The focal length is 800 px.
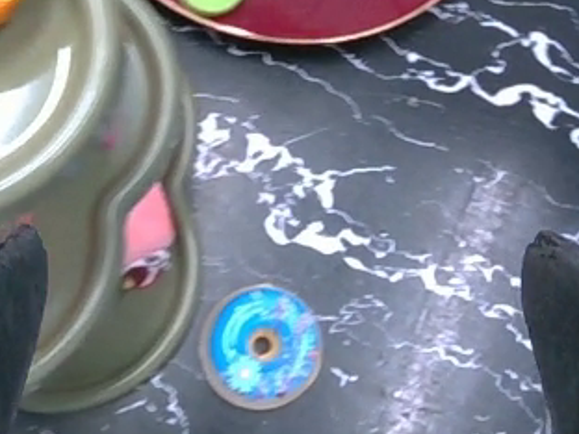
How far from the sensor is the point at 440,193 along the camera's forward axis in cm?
52.4

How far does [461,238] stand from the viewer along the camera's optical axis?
1.707ft

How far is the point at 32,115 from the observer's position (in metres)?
0.257

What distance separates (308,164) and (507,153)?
134mm

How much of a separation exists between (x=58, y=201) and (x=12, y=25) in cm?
11.4

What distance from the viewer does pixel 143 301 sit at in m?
0.487

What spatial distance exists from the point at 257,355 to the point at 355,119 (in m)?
0.166

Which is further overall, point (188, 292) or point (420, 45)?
point (420, 45)

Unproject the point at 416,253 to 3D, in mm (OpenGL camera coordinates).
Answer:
(81, -22, -516)

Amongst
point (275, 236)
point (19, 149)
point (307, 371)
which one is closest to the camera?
point (19, 149)

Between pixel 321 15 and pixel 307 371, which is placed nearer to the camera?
pixel 307 371

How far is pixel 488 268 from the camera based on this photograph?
518 millimetres

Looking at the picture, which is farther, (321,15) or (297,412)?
(321,15)

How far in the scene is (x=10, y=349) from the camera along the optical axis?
0.131m

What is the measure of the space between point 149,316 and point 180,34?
186 mm

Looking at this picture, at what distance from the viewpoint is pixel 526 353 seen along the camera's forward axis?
511 millimetres

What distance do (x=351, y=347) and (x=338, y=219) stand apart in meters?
0.080

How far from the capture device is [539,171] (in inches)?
21.00

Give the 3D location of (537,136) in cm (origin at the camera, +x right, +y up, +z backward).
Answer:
(16.7, 5.5, -53.8)

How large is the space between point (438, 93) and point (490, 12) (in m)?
0.074

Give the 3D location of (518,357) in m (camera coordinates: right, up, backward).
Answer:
(0.144, -0.087, -0.510)

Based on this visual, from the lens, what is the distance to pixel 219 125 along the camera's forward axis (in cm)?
51.9

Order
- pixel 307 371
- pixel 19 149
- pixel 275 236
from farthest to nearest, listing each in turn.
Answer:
1. pixel 275 236
2. pixel 307 371
3. pixel 19 149
